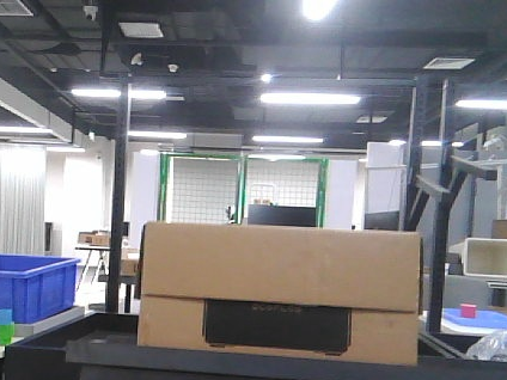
Moving the blue bin located at (34,286) so it sits at the box located at (260,289): farther from the camera, or closer to the camera? Return JSON.
=> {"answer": "closer"}
Is the width of the box located at (260,289) greater than 10 cm? Return JSON.
=> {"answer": true}
Picture the camera frozen in place: which way must the blue bin located at (34,286) move to reach the horizontal centre of the image? Return JSON.
=> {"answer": "right"}
Left or right: which way does the box located at (260,289) travel to reach the blue bin located at (34,286) in this shot? Return JSON.
=> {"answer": "left"}
